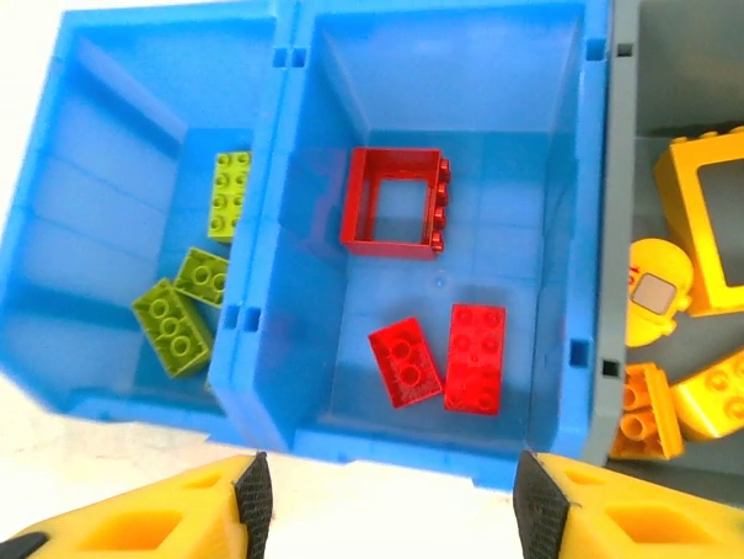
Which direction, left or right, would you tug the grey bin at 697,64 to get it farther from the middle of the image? Right
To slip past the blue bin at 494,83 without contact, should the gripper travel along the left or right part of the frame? Left
